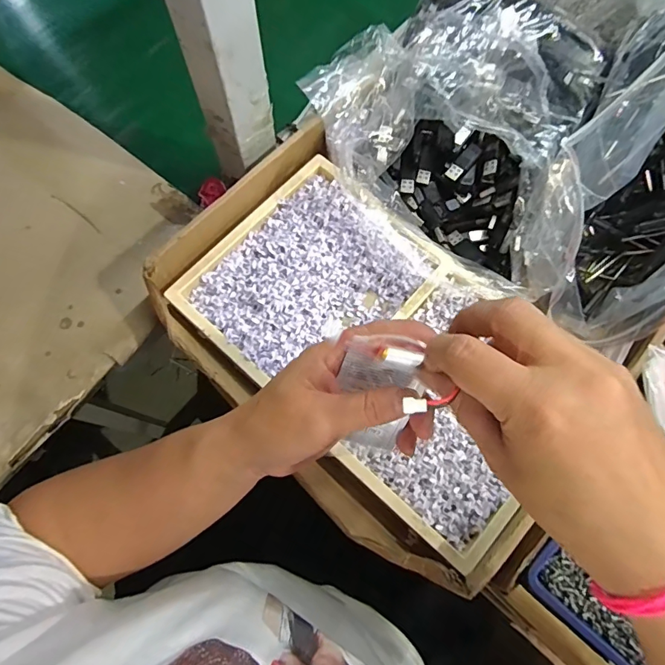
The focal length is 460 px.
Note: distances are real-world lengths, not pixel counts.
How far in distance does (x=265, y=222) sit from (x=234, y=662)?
32.6cm

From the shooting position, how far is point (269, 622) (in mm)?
277

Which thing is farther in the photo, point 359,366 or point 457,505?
point 457,505

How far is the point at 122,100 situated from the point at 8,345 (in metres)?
0.296

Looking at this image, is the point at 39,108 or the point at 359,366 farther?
the point at 39,108

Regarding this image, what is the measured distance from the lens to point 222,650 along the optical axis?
24.2 centimetres

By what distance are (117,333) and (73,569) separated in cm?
19.5

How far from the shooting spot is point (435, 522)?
34.1cm

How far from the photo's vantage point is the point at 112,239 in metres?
0.442

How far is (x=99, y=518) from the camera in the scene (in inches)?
11.19

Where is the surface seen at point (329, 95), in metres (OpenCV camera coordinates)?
(-0.002, -0.207, 0.402)

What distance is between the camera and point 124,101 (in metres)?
0.517

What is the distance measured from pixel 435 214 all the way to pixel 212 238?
0.676 feet

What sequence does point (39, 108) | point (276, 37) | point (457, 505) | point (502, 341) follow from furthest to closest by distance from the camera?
1. point (276, 37)
2. point (39, 108)
3. point (457, 505)
4. point (502, 341)

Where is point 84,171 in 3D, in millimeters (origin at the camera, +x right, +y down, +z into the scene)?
(-250, -162, 463)

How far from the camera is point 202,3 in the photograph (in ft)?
0.873

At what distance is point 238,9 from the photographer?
28.6cm

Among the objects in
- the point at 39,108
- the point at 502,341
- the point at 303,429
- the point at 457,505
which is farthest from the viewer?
the point at 39,108

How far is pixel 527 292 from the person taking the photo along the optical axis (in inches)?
14.68

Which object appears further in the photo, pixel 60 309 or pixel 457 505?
pixel 60 309

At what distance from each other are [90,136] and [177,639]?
1.510 feet

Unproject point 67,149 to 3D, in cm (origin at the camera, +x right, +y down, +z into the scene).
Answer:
(-26.9, -18.6, 46.8)

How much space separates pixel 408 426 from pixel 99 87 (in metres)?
0.512
